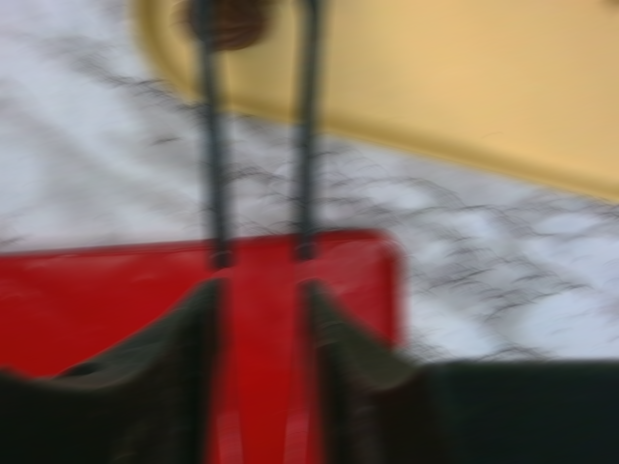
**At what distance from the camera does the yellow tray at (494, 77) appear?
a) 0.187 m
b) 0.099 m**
a

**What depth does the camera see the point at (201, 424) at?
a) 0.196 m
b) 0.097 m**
b

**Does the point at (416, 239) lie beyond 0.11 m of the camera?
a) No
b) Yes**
b

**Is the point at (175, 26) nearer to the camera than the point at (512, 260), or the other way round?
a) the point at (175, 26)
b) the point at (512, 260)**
a

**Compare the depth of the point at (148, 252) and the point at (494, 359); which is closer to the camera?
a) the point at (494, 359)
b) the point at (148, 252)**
b

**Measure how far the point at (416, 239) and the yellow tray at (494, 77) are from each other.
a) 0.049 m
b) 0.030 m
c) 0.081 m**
c

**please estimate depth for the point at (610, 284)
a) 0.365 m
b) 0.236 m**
b

